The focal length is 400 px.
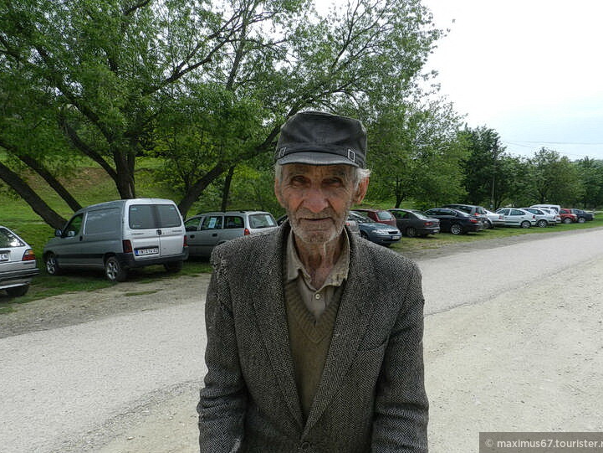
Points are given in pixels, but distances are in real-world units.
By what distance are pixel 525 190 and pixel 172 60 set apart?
40444mm

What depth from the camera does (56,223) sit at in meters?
12.4

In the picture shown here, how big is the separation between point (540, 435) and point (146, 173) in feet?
70.3

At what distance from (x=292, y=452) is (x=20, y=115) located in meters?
11.5

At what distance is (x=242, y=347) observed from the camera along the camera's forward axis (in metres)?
1.43

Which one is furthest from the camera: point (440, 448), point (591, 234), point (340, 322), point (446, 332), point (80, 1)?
point (591, 234)

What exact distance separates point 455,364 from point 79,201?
35.7 meters

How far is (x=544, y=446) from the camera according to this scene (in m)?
2.85

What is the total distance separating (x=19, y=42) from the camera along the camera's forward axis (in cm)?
977

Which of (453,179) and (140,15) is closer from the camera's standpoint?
(140,15)

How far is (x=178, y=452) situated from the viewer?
281 centimetres

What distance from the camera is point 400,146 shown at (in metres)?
15.4

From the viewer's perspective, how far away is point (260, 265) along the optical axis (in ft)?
4.88

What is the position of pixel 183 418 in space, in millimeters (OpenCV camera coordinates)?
(-977, 1587, 3294)

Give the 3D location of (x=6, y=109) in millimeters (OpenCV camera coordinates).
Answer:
(-7091, -2813, 9585)

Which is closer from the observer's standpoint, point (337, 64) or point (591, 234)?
point (337, 64)

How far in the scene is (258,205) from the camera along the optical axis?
25.0 meters

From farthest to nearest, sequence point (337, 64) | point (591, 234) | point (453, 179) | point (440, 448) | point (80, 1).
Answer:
point (453, 179)
point (591, 234)
point (337, 64)
point (80, 1)
point (440, 448)

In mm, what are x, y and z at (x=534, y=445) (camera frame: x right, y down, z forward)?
(1689, 1592, 2864)

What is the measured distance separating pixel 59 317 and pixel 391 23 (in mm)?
14166

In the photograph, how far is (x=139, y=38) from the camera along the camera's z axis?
1091cm

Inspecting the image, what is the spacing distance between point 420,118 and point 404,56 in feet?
9.33

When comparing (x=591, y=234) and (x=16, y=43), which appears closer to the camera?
(x=16, y=43)
